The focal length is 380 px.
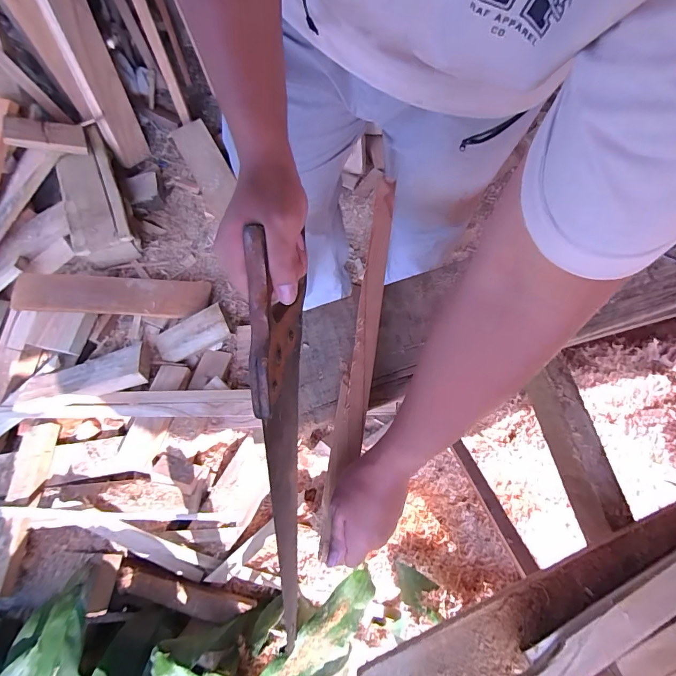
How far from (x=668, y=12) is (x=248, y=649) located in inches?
39.77

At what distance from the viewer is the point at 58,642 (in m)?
0.707

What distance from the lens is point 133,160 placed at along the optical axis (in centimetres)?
134.4

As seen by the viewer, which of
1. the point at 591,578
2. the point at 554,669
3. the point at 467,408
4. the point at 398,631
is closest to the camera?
the point at 467,408

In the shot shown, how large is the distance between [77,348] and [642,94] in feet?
4.456

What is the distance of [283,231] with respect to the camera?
1.011 ft

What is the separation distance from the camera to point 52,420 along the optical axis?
1108 mm

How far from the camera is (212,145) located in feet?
4.267

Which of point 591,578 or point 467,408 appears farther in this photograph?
point 591,578

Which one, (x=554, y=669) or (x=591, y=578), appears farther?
(x=591, y=578)

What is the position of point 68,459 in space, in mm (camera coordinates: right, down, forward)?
(-732, 329, 1044)

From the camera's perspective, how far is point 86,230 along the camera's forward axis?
1.159m

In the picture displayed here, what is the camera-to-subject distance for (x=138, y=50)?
4.420ft

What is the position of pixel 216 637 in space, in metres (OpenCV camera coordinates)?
(-0.237, 0.584, 0.750)

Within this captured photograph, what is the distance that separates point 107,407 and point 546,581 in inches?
45.11

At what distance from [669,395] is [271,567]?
1.023 m

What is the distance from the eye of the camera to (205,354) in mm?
1137

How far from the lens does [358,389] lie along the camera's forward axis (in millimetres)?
493

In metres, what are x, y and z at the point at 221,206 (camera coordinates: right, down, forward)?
(-0.384, -0.431, 1.263)

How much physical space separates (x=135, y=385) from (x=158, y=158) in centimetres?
85.4

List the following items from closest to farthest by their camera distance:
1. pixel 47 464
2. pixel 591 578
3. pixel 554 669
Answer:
pixel 554 669 < pixel 591 578 < pixel 47 464

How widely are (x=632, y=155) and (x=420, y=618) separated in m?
0.989
